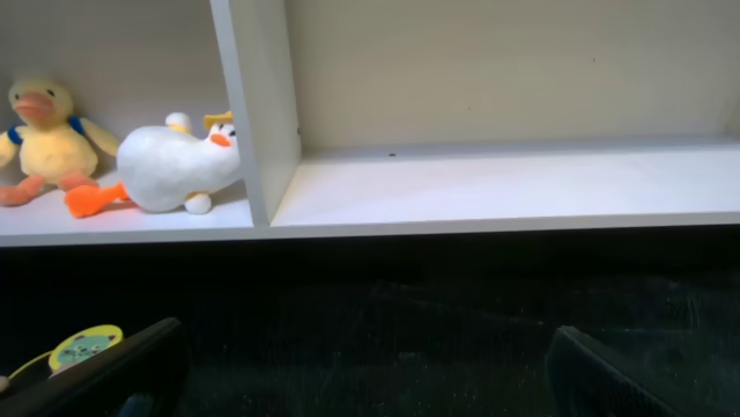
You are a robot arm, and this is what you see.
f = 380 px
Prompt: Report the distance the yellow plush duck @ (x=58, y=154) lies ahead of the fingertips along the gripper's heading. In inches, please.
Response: 11.3

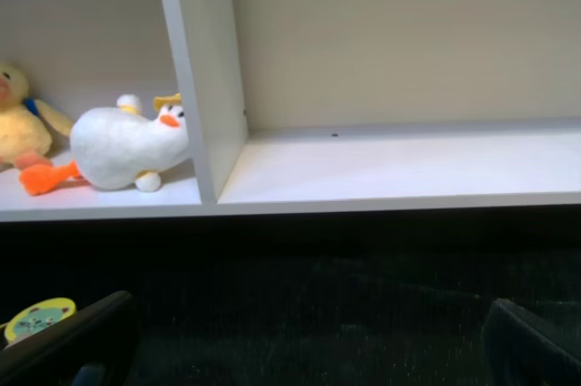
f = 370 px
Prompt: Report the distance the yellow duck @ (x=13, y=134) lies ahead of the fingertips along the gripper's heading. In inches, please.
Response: 11.3

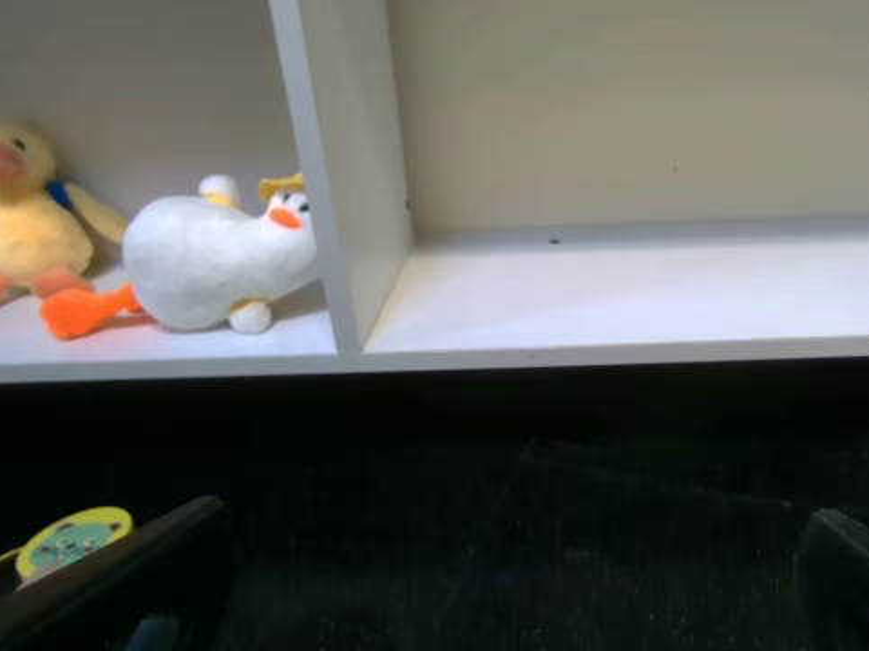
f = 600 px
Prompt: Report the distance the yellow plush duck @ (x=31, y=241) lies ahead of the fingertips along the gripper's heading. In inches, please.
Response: 11.3

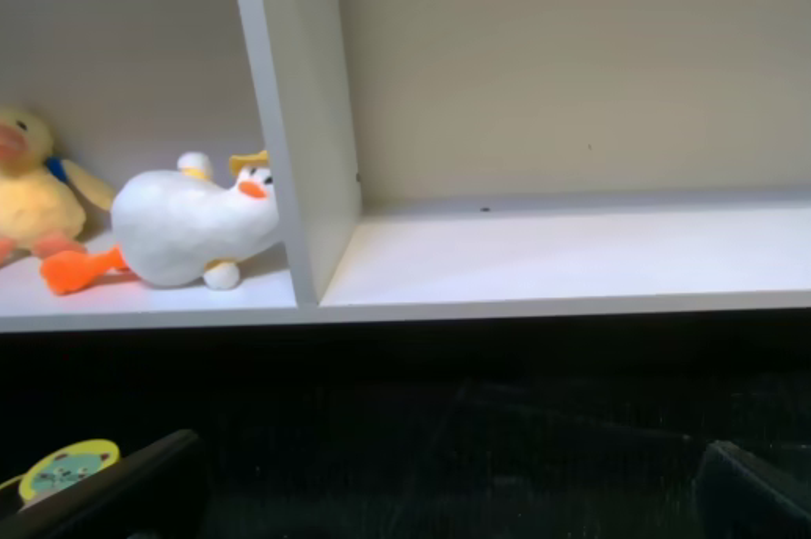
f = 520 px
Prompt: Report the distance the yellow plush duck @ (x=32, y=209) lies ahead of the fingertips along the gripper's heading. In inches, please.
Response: 11.3

